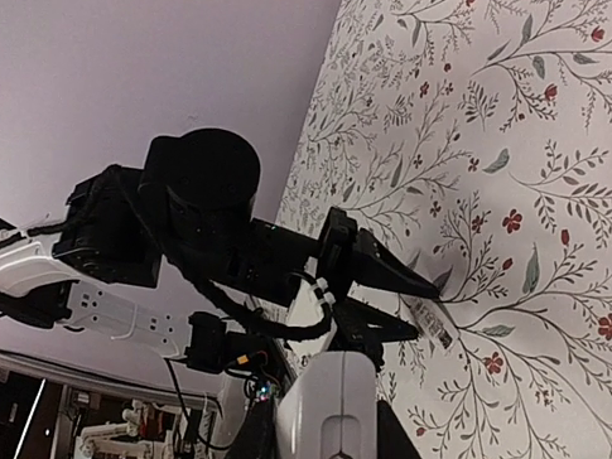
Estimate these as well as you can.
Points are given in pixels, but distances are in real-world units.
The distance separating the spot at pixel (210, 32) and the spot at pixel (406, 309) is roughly 63.8 cm.
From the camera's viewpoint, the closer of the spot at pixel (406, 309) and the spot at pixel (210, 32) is the spot at pixel (406, 309).
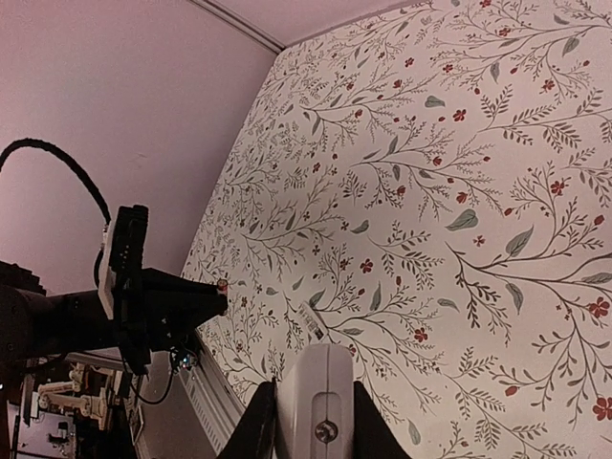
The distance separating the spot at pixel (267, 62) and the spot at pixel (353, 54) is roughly 41.8 cm.
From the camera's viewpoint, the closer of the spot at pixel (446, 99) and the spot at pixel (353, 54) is the spot at pixel (446, 99).
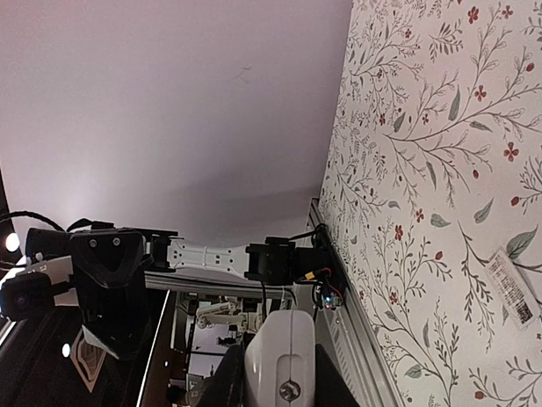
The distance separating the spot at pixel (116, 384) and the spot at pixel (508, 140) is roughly 519.4 cm.
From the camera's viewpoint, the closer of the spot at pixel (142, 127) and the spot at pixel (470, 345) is the spot at pixel (470, 345).
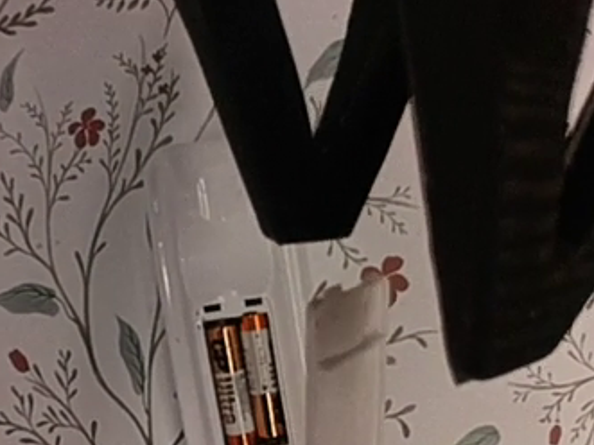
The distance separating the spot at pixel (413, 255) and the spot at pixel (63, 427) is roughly 14.6 cm.
